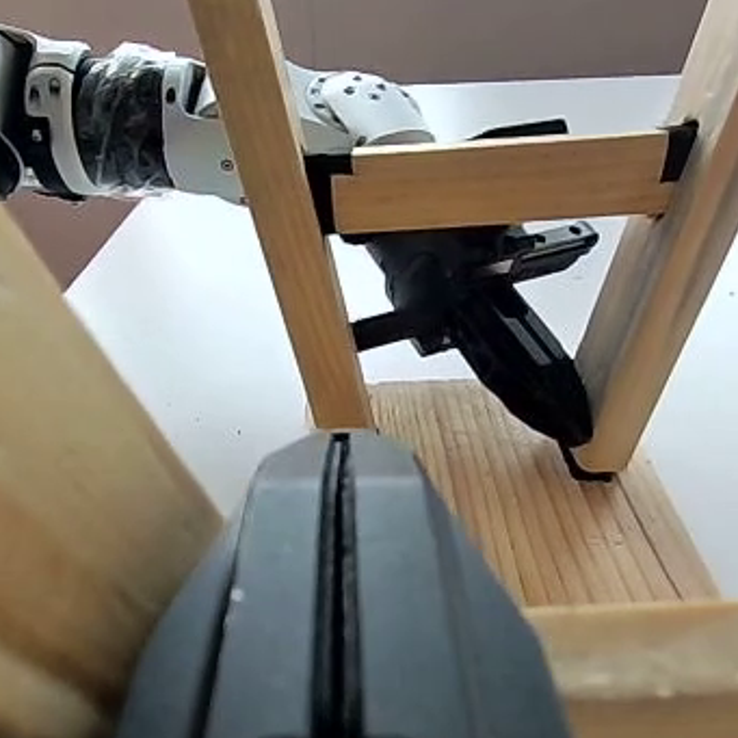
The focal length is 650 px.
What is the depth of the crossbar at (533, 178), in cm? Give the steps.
Actual size ≈ 10.4 cm
Opposite edges: (331, 194), (668, 169)
Size in pixels = √((668 − 331)² + (194 − 169)²) = 338 px
Distance from the camera = focal length × actual size / size in pixels = 650 × 10.4 / 338 = 20.0 cm
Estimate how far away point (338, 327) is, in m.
0.23
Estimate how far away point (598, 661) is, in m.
0.09
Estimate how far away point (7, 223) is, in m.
0.08
